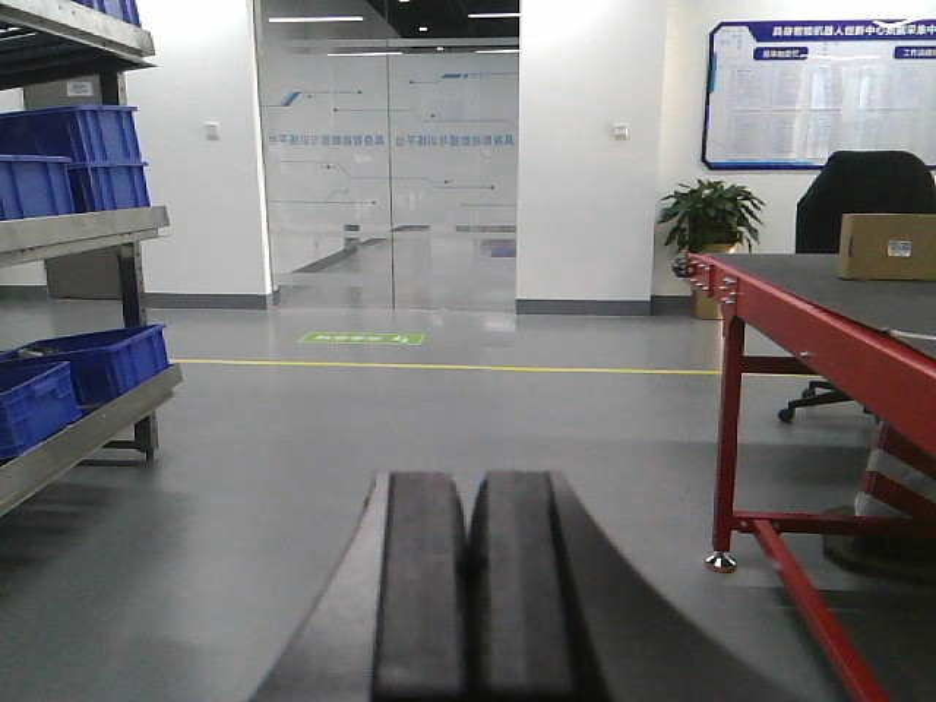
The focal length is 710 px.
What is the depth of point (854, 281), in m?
1.58
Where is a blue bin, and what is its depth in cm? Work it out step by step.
Pixel: (34, 182)
Edge pixels: (37, 157), (37, 215)
Size in pixels = 215 − 157 = 58 px
True size ≈ 14.2 cm
Distance = focal length × true size ÷ size in pixels = 710 × 14.2 ÷ 58 = 173.8 cm
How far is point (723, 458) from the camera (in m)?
1.82
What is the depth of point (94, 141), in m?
2.02
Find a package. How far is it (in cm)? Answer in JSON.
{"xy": [885, 247], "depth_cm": 159.3}
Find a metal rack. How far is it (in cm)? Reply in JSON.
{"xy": [53, 50], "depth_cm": 198.9}
